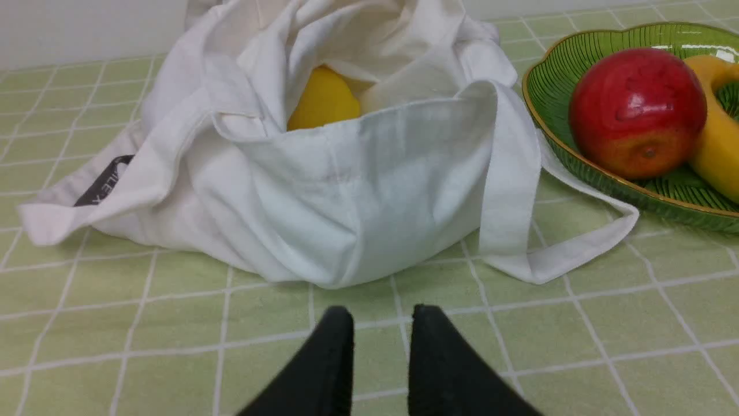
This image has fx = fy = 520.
Is pixel [253, 286] less than 100 millimetres away from where the picture was taken? Format: JSON
Answer:
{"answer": false}
quick check: pixel [345, 52] or pixel [118, 312] closer to cam? Format: JSON
Answer:
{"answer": "pixel [118, 312]"}
Is it the case that pixel [450, 54] lies farther from the camera than pixel [145, 173]? Format: JSON
Answer:
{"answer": true}
